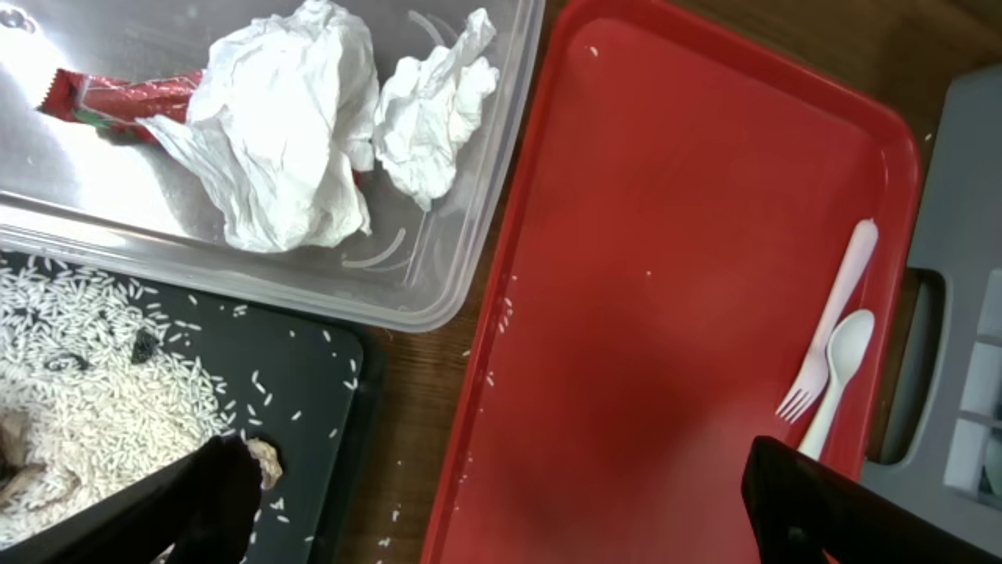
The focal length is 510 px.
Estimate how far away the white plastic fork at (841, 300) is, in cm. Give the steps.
Actual span ≈ 15.6 cm
Edge pixels: (790, 422), (874, 225)
Apparent span = √((874 − 790)² + (422 − 225)²) = 214 px
Distance = focal length × actual span / apparent span = 510 × 15.6 / 214 = 37.2 cm
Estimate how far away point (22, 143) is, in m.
0.235
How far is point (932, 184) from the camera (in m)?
0.389
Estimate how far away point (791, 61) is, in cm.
33.9
